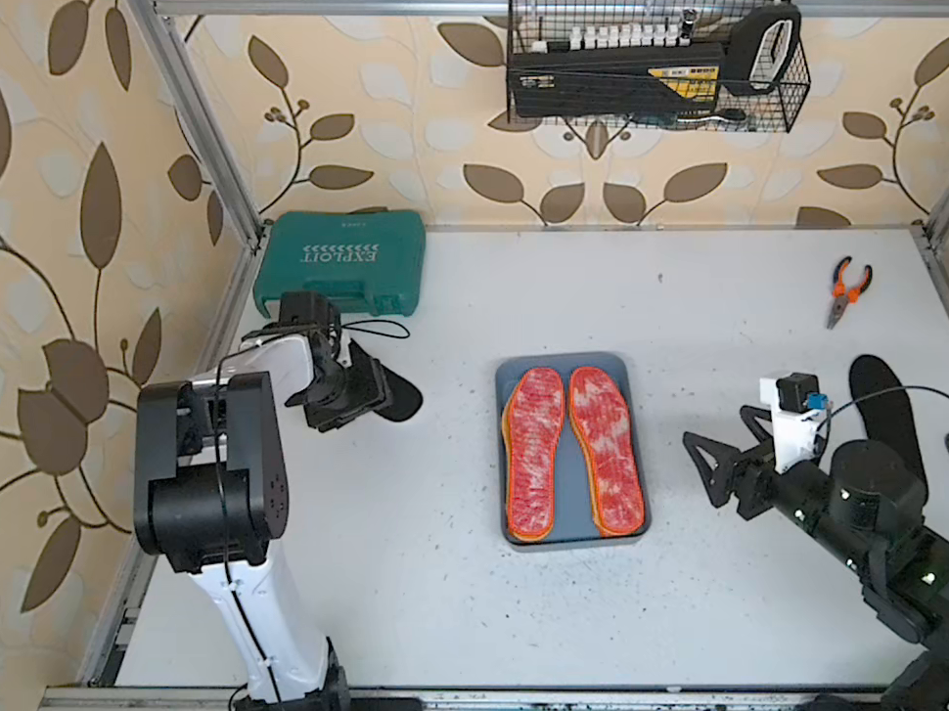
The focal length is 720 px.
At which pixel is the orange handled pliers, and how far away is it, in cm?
(842, 293), 113.1 cm
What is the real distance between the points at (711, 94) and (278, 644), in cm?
72.5
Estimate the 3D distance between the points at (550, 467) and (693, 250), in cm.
47.7
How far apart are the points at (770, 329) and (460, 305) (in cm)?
47.8
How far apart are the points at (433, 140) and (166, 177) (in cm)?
38.7
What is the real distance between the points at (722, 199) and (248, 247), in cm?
82.7
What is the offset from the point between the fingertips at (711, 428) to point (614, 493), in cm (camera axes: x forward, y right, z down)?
12.4, -9.4, 10.3
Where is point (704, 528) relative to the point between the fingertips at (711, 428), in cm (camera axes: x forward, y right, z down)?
11.8, 1.8, 14.5
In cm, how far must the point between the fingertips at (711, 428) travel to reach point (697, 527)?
19.2
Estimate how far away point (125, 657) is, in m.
0.813
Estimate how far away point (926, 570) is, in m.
0.588
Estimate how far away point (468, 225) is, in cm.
126.3
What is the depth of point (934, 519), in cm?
61.2
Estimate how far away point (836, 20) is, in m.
0.973
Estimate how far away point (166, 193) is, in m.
1.039
